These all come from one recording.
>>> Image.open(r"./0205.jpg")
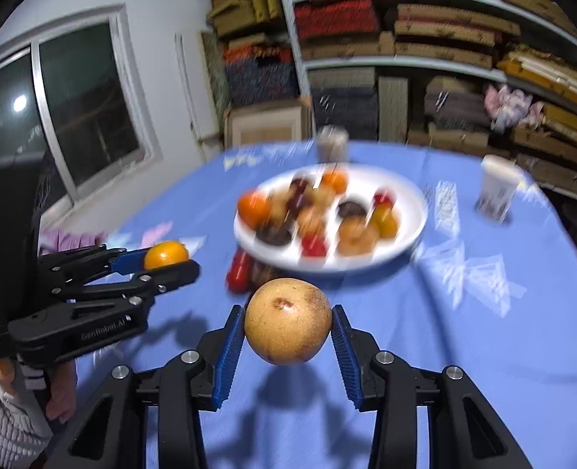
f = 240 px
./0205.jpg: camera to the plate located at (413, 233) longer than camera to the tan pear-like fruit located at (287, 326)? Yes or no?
yes
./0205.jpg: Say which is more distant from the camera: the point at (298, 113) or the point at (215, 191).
the point at (298, 113)
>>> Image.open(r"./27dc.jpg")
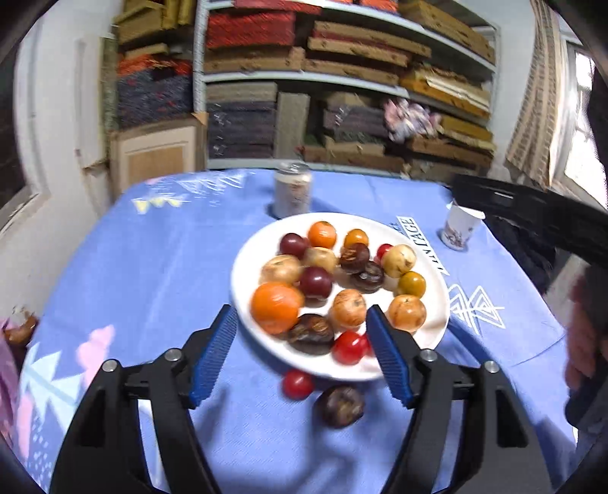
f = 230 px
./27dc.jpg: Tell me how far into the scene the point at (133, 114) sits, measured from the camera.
39.2 inches
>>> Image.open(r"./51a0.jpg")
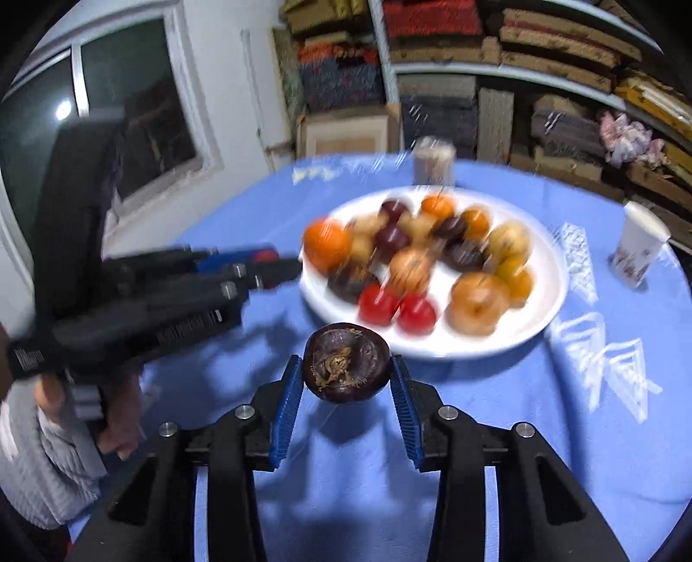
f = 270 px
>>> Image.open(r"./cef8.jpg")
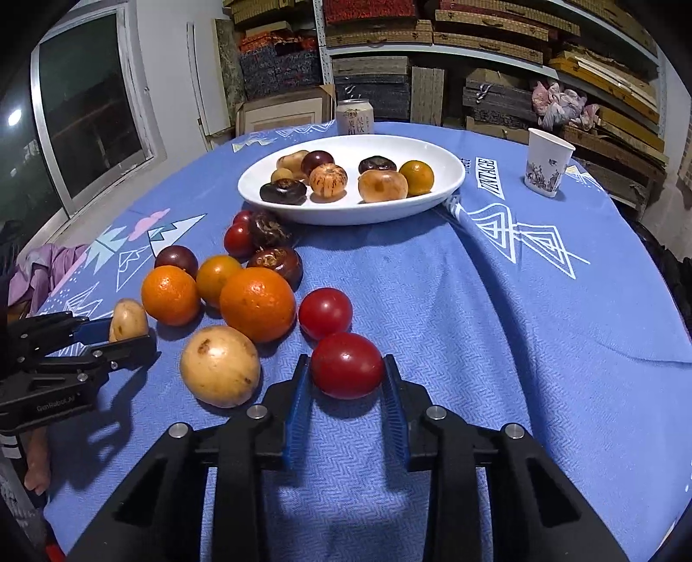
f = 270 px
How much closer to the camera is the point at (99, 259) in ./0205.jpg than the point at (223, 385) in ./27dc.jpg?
1.3 inches
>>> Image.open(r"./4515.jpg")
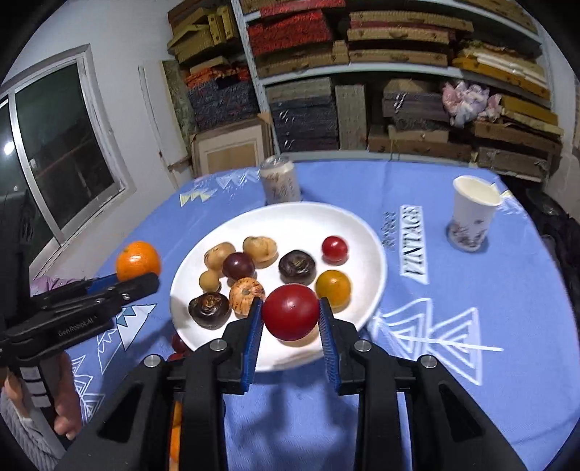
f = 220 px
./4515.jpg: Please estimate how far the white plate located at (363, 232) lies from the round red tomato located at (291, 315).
7.4 inches
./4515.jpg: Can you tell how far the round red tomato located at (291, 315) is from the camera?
4.2 inches
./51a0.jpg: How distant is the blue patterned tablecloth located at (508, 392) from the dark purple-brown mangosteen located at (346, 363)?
4.9 inches
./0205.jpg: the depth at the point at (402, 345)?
7.0 inches
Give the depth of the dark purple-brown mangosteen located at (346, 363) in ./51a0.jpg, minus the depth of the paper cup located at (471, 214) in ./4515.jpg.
-3.5 inches
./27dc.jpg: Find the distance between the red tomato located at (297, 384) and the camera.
6.7 inches
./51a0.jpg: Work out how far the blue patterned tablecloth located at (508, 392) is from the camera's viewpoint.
6.0 inches
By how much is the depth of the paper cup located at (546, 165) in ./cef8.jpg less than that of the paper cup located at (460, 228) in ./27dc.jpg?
4.0 inches
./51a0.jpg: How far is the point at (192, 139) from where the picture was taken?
41.1 inches
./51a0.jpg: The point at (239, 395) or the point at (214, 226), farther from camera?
the point at (214, 226)
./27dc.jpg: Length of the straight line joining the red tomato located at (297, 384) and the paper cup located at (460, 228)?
14.5 inches
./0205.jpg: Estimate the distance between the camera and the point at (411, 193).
12.3 inches
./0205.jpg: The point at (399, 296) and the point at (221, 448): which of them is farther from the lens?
the point at (399, 296)
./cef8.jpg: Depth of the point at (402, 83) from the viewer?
39.0 inches
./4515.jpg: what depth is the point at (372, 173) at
17.1 inches
